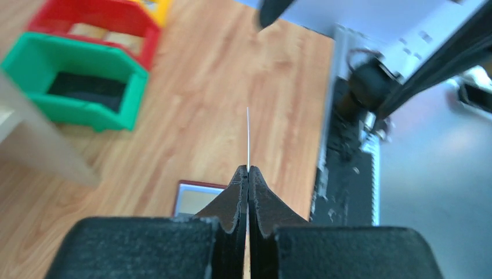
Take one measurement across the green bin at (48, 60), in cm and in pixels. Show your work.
Actual size ≈ 13.0 cm
Edges: (63, 122), (81, 42)
Apparent size = √((81 - 63)² + (122 - 42)²) = 82 px
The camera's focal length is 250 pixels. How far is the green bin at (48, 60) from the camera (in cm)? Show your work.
Depth = focal length · actual size / apparent size = 250 · 13.0 / 82 = 39.6 cm
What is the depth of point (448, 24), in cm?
36.0
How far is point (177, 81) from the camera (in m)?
0.497
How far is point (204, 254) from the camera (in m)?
0.030
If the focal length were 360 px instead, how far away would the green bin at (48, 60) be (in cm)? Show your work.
Depth = focal length · actual size / apparent size = 360 · 13.0 / 82 = 57.1 cm
